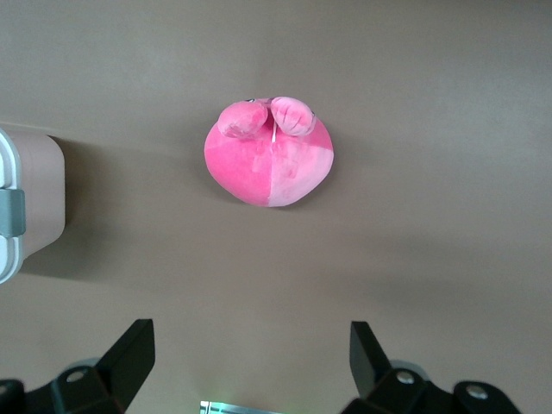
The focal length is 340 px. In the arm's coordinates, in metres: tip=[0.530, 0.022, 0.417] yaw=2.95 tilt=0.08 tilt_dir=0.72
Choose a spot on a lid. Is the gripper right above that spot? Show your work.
Lid: at (12, 196)
Going straight down, the gripper lands at: (280, 207)
Offset right in the image ≈ -0.349 m
Offset up in the image ≈ 0.032 m
Image right, in the arm's axes = (cos(yaw), sin(yaw)) = (cos(2.95), sin(2.95)) = (-0.982, 0.190)
Image up, in the arm's axes = (-sin(yaw), cos(yaw)) = (-0.190, -0.982)
Move = offset right · image right + offset up · image up = -0.349 · (-0.982, 0.190) + 0.032 · (-0.190, -0.982) = (0.337, -0.098) m
New position = tip + move = (0.530, 0.022) + (0.337, -0.098) = (0.867, -0.076) m
Length of the move = √(0.337² + (-0.098)²) = 0.351 m
Lined up (within 0.02 m)? 0.351 ≥ 0.02, so no
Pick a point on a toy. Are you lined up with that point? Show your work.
Toy: at (269, 150)
Going straight down, the gripper lands at: (280, 207)
Offset right in the image ≈ -0.010 m
Offset up in the image ≈ 0.085 m
Image right, in the arm's axes = (cos(yaw), sin(yaw)) = (cos(2.95), sin(2.95)) = (-0.982, 0.190)
Image up, in the arm's axes = (-sin(yaw), cos(yaw)) = (-0.190, -0.982)
Move = offset right · image right + offset up · image up = -0.010 · (-0.982, 0.190) + 0.085 · (-0.190, -0.982) = (-0.006, -0.085) m
New position = tip + move = (0.530, 0.022) + (-0.006, -0.085) = (0.524, -0.063) m
Length of the move = √((-0.006)² + (-0.085)²) = 0.085 m
Lined up (within 0.02 m)? 0.085 ≥ 0.02, so no
